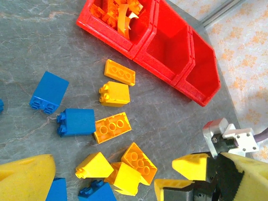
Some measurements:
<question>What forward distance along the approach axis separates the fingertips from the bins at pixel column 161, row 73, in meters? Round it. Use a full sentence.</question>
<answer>Measured along the approach axis, the fingertips are short of the bins at pixel column 161, row 73 by 0.28 metres.</answer>
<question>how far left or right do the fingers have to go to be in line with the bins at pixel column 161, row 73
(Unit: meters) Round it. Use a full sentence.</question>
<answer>With respect to the gripper tips, the lateral displacement of the bins at pixel column 161, row 73 is 0.06 metres to the right.</answer>
